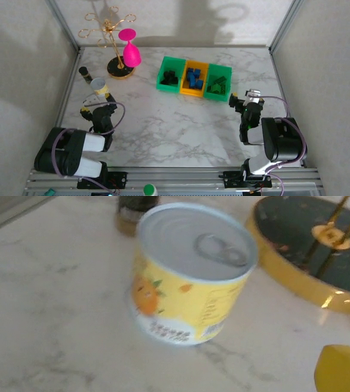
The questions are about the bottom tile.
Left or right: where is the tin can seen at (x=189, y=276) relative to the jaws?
Should be right.
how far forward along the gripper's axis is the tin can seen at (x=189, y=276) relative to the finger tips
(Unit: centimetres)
Looks like 8.7 centimetres.
